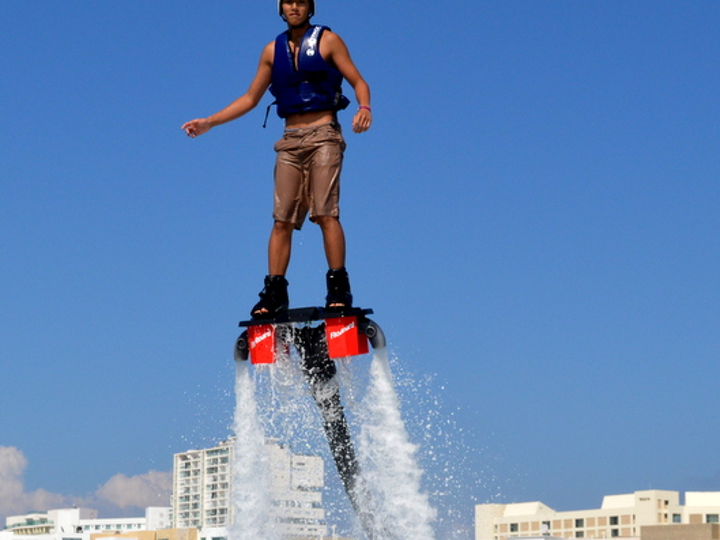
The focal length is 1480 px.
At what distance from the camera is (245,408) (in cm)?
1318

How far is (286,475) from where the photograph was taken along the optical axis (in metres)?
14.1

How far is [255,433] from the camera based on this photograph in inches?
532

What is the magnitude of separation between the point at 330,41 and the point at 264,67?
0.63 meters

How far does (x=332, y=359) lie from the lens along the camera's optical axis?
12476 millimetres

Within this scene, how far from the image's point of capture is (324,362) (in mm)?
12568

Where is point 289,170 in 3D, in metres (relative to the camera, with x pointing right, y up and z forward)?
(-0.59, 0.82, 12.31)

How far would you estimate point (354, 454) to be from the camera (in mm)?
13203

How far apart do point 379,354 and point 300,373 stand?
704 mm

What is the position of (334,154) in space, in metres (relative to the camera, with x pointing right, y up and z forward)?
(-0.21, 0.94, 12.16)

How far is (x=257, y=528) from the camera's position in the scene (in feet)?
46.5

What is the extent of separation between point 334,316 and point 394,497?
7.17 ft

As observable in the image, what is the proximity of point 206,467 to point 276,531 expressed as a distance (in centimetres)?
892

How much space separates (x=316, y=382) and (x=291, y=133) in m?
2.14

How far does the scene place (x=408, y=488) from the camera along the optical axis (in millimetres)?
13423

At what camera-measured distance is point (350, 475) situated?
1329cm

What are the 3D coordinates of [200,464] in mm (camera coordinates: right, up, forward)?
(-2426, -2964, 22447)
